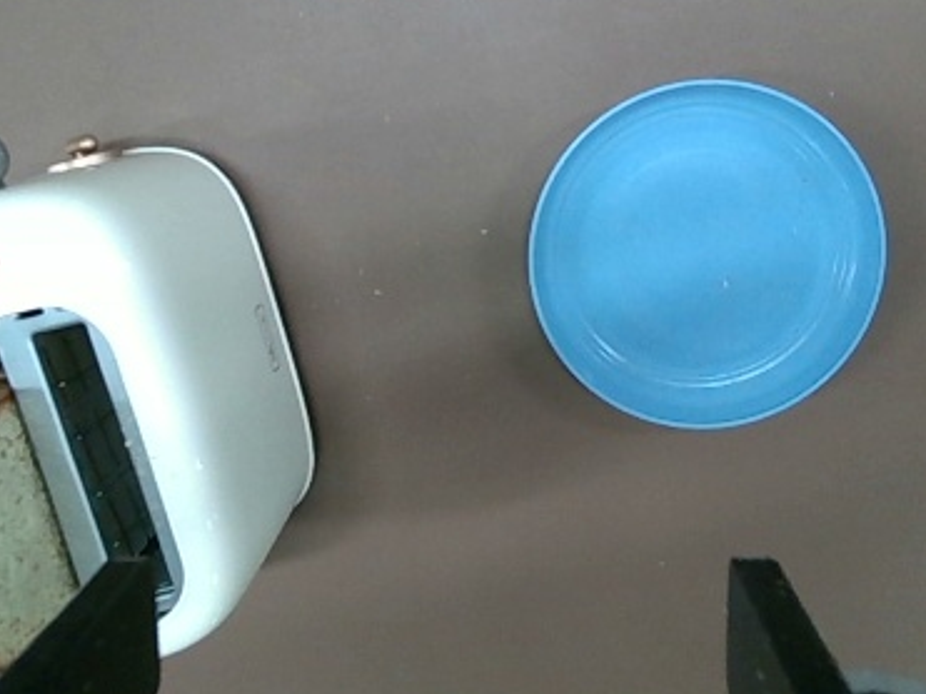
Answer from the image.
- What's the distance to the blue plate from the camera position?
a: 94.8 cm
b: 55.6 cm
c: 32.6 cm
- b: 55.6 cm
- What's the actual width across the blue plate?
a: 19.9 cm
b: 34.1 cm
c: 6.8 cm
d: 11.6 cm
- a: 19.9 cm
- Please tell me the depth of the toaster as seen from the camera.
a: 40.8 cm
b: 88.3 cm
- a: 40.8 cm
